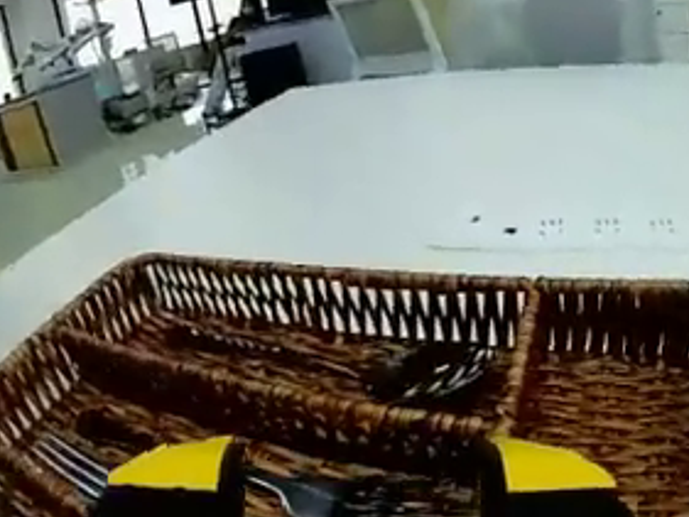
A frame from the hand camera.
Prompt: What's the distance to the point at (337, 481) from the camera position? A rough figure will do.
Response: 19 cm.

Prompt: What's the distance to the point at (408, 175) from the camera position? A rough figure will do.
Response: 44 cm.

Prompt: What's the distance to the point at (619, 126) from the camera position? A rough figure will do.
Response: 43 cm.

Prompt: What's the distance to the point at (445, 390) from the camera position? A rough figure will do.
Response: 21 cm.

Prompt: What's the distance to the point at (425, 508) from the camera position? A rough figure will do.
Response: 17 cm.

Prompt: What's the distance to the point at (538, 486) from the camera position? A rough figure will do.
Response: 9 cm.

